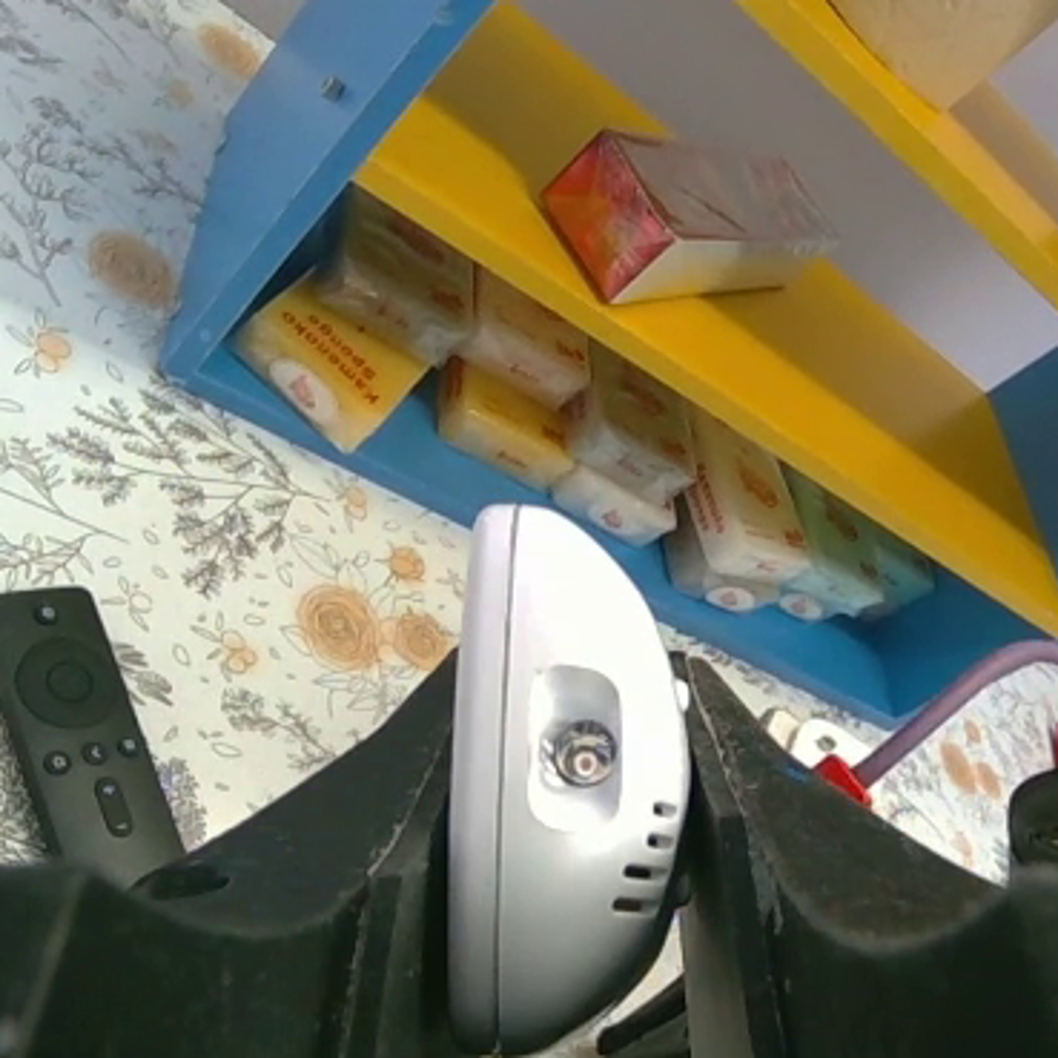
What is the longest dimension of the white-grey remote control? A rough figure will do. 4 centimeters.
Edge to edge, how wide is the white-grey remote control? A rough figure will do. 2 centimeters.
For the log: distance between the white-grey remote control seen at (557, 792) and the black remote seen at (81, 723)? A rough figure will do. 31 centimeters.
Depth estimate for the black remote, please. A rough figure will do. 36 centimeters.
